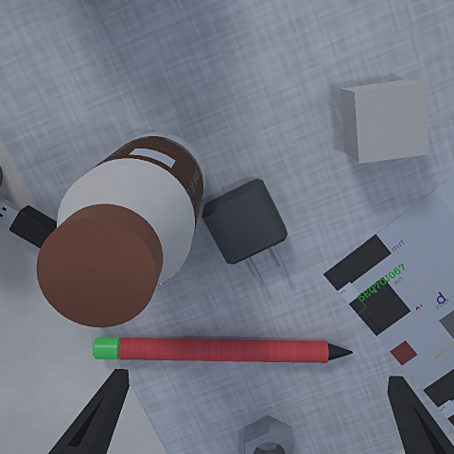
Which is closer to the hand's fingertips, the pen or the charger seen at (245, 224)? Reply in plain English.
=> Go with the charger.
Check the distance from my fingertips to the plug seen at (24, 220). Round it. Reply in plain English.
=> About 16 cm from the plug seen at (24, 220).
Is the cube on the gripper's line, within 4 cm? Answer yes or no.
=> No
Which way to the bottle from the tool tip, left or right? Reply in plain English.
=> Going by the photo, left.
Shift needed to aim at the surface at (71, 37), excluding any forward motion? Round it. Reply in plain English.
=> Move 8 cm to the left and 8 cm up.
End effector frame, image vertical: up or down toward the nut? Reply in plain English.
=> Head down to aim at the nut.
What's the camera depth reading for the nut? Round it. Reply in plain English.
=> Somewhere near 27 cm.
